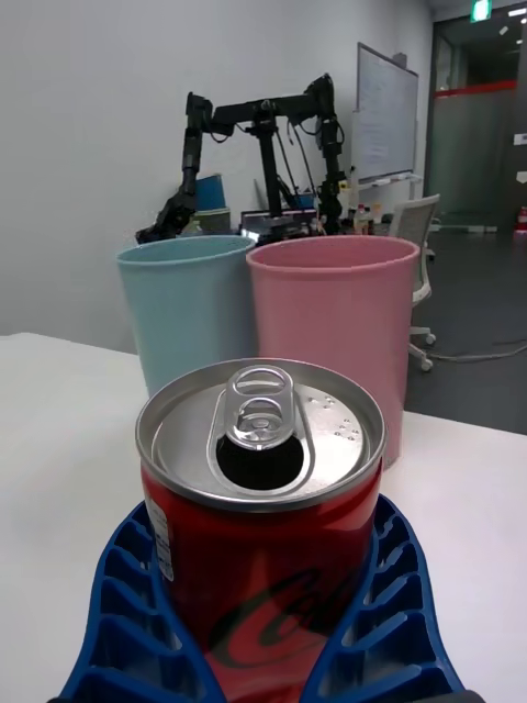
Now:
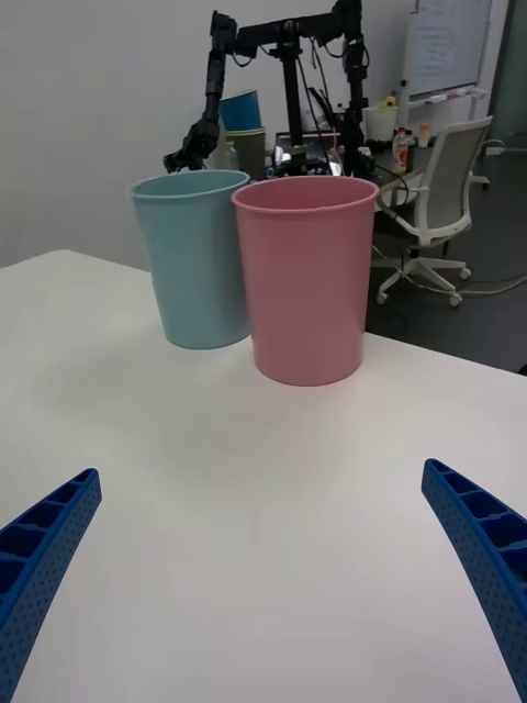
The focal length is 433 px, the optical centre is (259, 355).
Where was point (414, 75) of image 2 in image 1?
[360, 162]
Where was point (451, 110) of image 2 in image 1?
[393, 192]
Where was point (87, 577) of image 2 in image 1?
out of view
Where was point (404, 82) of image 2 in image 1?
[353, 168]
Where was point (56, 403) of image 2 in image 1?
[20, 527]
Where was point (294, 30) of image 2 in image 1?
[271, 108]
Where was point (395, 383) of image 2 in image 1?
[449, 468]
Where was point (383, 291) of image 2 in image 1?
hidden
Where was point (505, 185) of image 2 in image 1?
[449, 256]
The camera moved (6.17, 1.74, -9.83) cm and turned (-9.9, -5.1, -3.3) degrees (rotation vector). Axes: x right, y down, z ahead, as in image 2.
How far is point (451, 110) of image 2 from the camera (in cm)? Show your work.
Match in image 1: (393, 192)
Lens distortion: small
With the camera's turn undone = (393, 192) rotated by (9.9, 5.1, 3.3) degrees = (463, 102)
Shift in x = 463 - 451 = 12 px
Pixels from centre = 463 - 259 = 204 px
Depth = (focal length × move right - pixels from centre × move ahead) / shift = (433 × 6.17 - 204 × (-9.83)) / 12 = (2671.61 - (-2005.32)) / 12 = 4676.93 / 12 = 389.7 cm
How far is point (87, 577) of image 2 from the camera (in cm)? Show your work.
Match in image 1: out of view, so can't triangulate
Depth ≈ 35.3 cm
